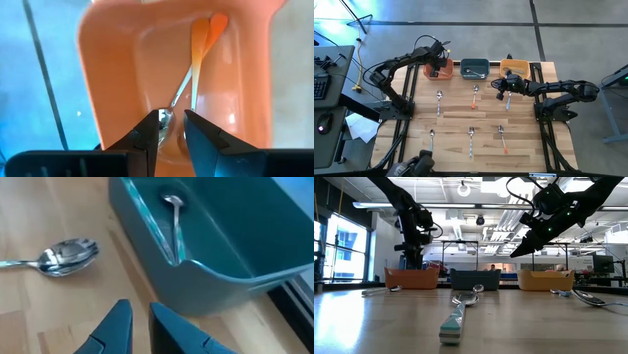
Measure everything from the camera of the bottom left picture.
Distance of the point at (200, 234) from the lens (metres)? Roughly 0.327 m
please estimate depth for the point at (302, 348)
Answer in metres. Roughly 0.284 m
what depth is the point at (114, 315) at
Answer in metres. Roughly 0.088 m
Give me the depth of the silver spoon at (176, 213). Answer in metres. Roughly 0.324 m
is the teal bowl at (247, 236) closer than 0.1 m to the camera No
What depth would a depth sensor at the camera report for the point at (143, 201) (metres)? Roughly 0.326 m
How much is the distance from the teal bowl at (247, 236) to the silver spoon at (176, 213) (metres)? Roughly 0.079 m
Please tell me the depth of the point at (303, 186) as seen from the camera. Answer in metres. Roughly 2.478 m
